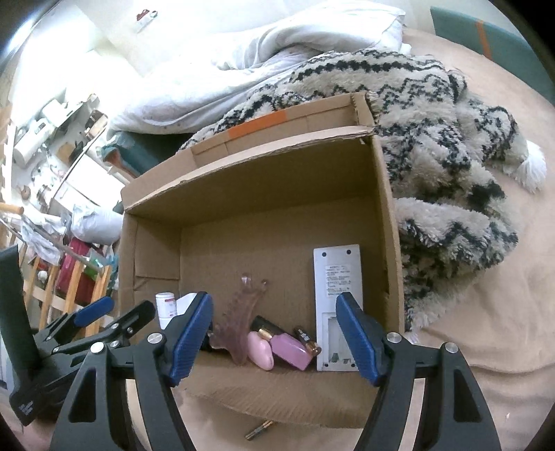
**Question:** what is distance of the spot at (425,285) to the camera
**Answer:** 16.5 cm

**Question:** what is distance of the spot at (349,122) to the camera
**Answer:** 25.0 cm

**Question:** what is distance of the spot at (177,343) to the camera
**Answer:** 7.1 cm

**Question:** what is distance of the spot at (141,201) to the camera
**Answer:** 20.3 cm

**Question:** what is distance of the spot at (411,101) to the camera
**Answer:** 19.6 cm

